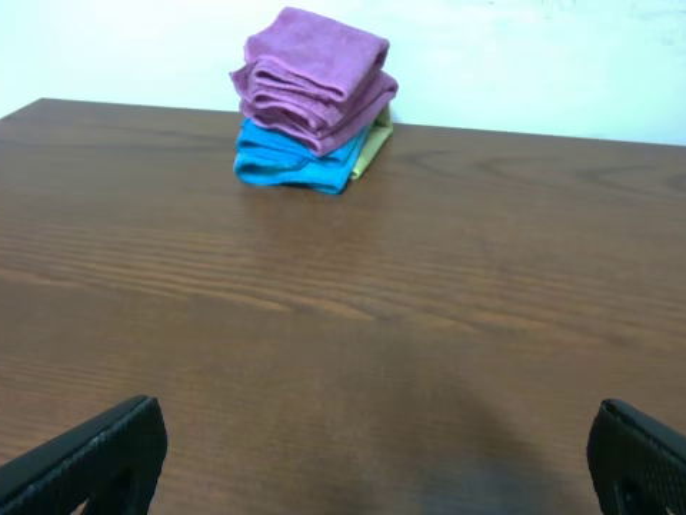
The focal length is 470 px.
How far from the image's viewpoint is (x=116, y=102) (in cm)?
66.9

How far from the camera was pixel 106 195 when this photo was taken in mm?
468

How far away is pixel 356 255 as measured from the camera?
1.269 ft

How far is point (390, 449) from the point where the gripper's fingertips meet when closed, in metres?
0.175

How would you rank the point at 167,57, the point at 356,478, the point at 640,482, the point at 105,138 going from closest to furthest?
the point at 640,482, the point at 356,478, the point at 105,138, the point at 167,57

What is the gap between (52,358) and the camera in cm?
31.0

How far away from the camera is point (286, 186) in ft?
1.565

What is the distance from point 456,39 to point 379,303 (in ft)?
1.266

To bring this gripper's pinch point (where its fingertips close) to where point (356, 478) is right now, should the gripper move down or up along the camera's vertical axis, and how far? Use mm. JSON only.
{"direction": "down", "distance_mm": 81}

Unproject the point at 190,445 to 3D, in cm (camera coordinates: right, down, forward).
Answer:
(-8.3, 10.3, 26.0)

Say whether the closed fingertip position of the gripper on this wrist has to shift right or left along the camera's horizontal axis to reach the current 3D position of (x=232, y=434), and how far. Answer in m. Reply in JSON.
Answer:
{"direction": "left", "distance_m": 0.067}

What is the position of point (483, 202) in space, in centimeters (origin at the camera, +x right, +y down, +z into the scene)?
(13.9, -5.4, 44.8)

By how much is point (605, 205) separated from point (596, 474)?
1.384ft

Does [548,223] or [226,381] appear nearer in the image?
[226,381]

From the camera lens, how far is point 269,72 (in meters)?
0.408

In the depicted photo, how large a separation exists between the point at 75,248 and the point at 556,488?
0.396 m

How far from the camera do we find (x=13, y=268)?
381mm

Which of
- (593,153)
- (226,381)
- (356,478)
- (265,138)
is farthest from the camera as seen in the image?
(593,153)

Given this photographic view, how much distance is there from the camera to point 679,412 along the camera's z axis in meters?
0.263

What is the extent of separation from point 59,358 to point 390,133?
16.52 inches

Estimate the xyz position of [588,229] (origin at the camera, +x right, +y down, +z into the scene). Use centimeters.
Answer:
(22.5, -2.6, 41.1)

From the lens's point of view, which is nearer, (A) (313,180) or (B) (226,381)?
(B) (226,381)

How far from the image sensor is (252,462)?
0.823ft

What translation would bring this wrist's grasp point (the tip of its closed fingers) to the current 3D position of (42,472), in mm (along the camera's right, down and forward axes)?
(-47, -4, -29)

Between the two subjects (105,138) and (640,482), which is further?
(105,138)

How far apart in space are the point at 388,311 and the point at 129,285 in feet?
0.648

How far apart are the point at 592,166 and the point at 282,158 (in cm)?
34.4
